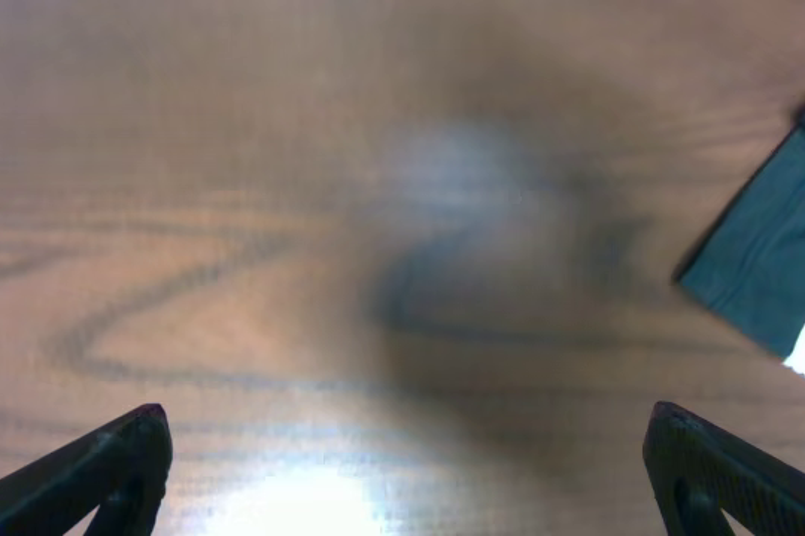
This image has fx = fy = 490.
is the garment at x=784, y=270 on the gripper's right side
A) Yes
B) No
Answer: A
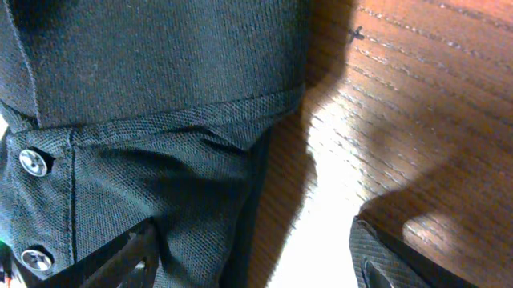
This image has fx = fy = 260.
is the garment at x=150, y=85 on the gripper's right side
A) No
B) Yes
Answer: A
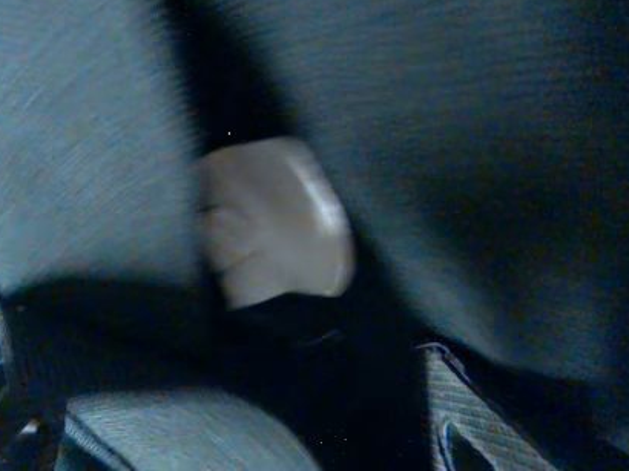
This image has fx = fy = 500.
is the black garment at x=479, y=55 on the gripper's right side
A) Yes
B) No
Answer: A
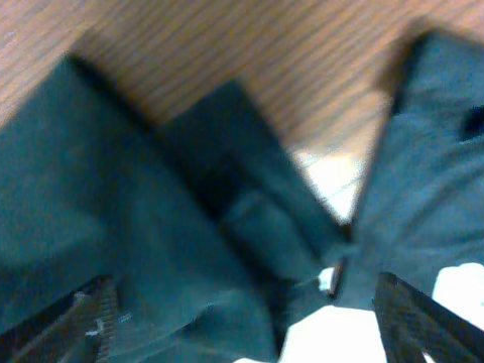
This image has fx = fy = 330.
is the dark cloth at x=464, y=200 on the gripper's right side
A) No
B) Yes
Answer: B
